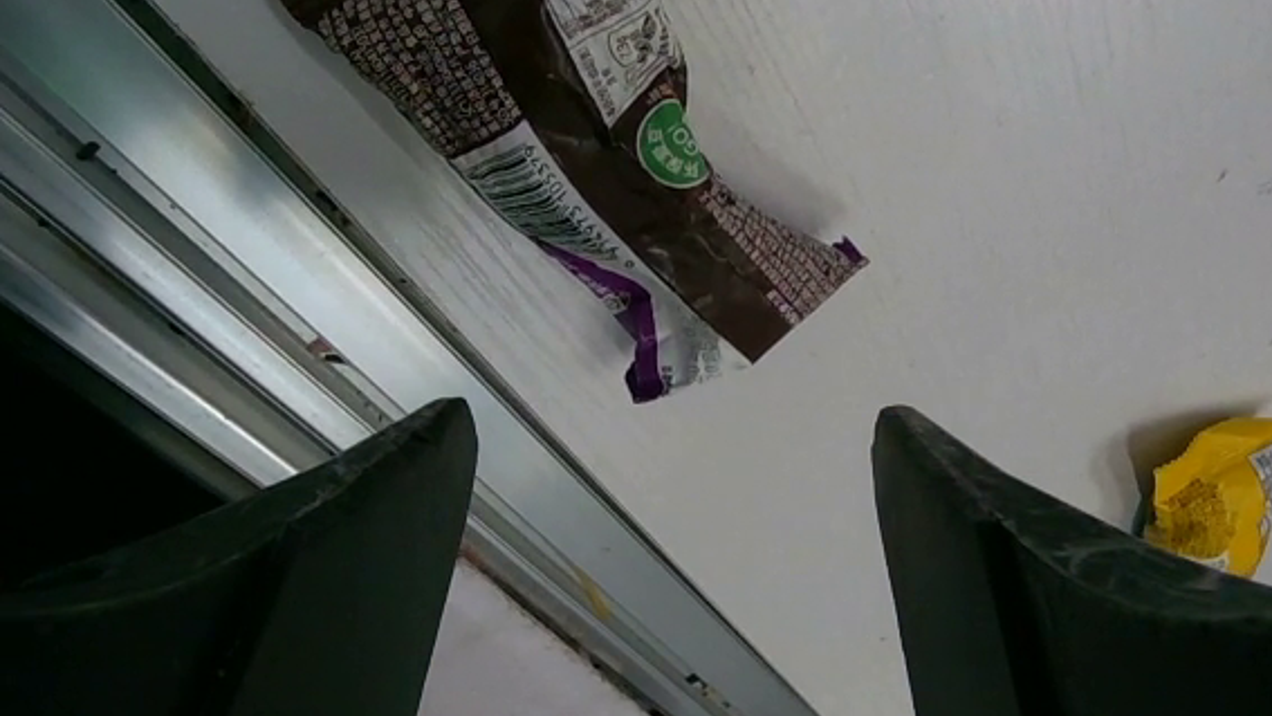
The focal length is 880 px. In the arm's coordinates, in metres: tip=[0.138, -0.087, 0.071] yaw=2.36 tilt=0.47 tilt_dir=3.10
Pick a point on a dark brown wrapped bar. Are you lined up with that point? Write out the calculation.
Dark brown wrapped bar: at (561, 79)
Spot straight below the gripper: (594, 279)
Error right in the picture ≈ -0.005 m
Error up in the picture ≈ 0.048 m
Picture right, in the arm's axes = (cos(yaw), sin(yaw)) = (cos(2.36), sin(2.36)) = (-0.710, 0.704)
Picture up, in the arm's axes = (-sin(yaw), cos(yaw)) = (-0.704, -0.710)
Move = error right × picture right + error up × picture up = -0.005 × (-0.710, 0.704) + 0.048 × (-0.704, -0.710) = (-0.030, -0.038) m
Target = tip + move = (0.138, -0.087) + (-0.030, -0.038) = (0.108, -0.125) m
Length of the move = √((-0.030)² + (-0.038)²) = 0.048 m
Lined up (within 0.02 m)? 0.048 ≥ 0.02, so no
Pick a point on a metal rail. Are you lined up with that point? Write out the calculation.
Metal rail: at (270, 315)
Spot straight below the gripper: (594, 279)
Error right in the picture ≈ -0.067 m
Error up in the picture ≈ -0.006 m
Picture right, in the arm's axes = (cos(yaw), sin(yaw)) = (cos(2.36), sin(2.36)) = (-0.710, 0.704)
Picture up, in the arm's axes = (-sin(yaw), cos(yaw)) = (-0.704, -0.710)
Move = error right × picture right + error up × picture up = -0.067 × (-0.710, 0.704) + (-0.006) × (-0.704, -0.710) = (0.052, -0.043) m
Target = tip + move = (0.138, -0.087) + (0.052, -0.043) = (0.190, -0.130) m
Length of the move = √(0.052² + (-0.043)²) = 0.067 m
Lined up (within 0.02 m)? 0.067 ≥ 0.02, so no
